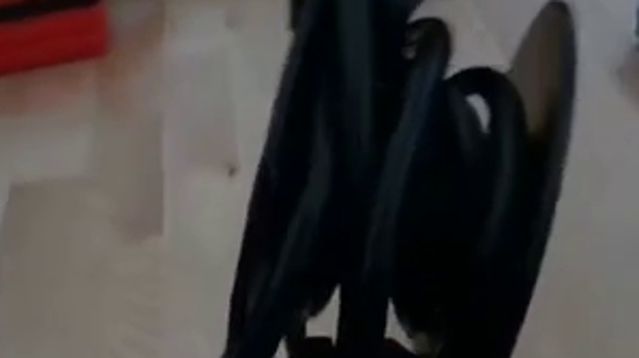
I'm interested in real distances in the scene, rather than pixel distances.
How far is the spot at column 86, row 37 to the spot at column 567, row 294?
34cm
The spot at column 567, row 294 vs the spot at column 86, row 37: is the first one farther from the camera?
No
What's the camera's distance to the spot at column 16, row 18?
44cm
